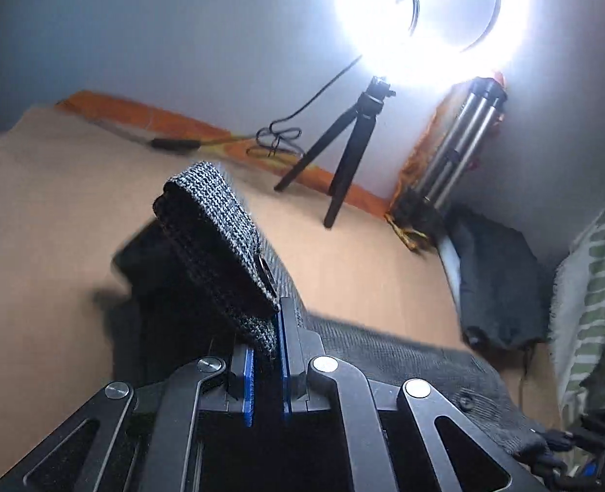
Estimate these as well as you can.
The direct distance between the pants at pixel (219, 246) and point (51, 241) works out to 25 centimeters.
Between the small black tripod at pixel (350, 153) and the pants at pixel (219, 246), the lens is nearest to the pants.
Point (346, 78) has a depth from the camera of 40 centimeters.
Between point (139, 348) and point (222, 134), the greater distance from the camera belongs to point (222, 134).
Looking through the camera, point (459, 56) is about 35 centimeters away.
